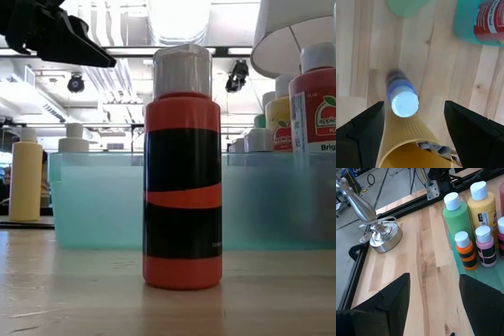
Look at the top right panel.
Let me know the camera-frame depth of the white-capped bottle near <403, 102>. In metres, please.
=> Close to 0.144 m.
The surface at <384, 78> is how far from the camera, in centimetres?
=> Estimated at 23.2 cm.
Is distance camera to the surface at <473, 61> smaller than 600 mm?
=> Yep.
